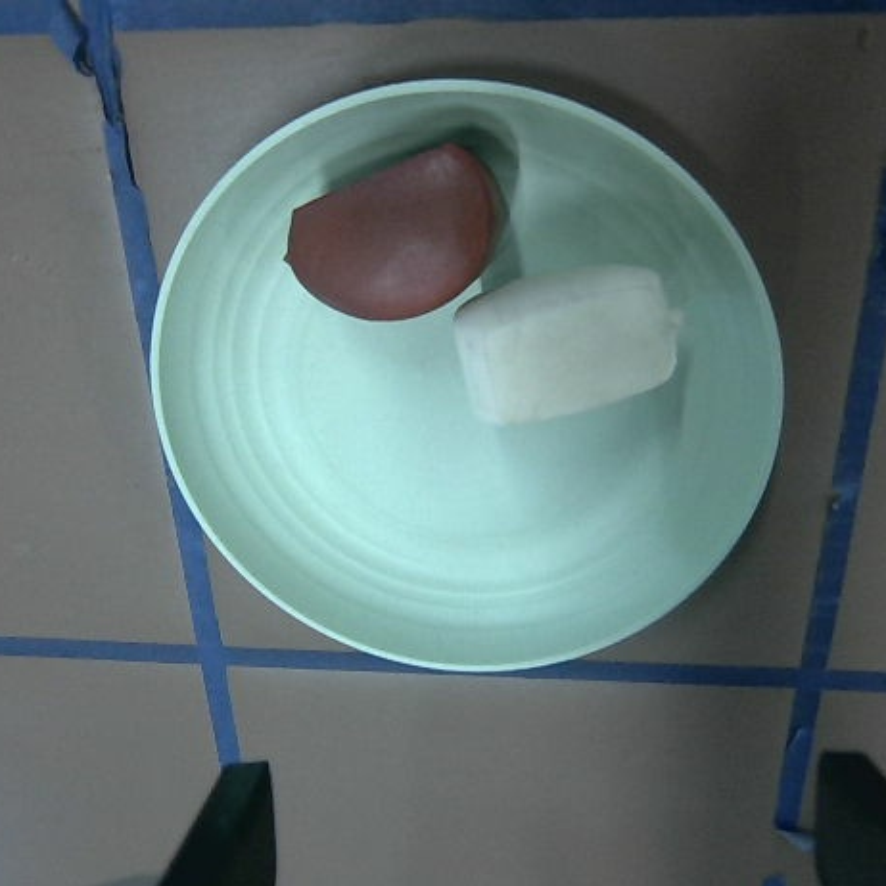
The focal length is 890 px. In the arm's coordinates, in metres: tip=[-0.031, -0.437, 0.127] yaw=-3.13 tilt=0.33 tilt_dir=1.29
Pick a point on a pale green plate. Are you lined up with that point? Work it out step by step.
Pale green plate: pixel (436, 537)
Going straight down, the gripper lands at: (550, 438)
Gap right in the picture: about -0.041 m
Gap up in the picture: about -0.041 m
Picture right, in the arm's axes = (cos(yaw), sin(yaw)) = (cos(-3.13), sin(-3.13)) = (-1.000, -0.012)
Picture up, in the arm's axes = (-sin(yaw), cos(yaw)) = (0.012, -1.000)
Move = gap right * picture right + gap up * picture up = -0.041 * (-1.000, -0.012) + (-0.041) * (0.012, -1.000) = (0.041, 0.041) m
New position = tip + move = (-0.031, -0.437) + (0.041, 0.041) = (0.010, -0.396) m
Length of the move = sqrt(0.041^2 + 0.041^2) = 0.058 m
Lined up (within 0.02 m)? 0.058 >= 0.02, so no
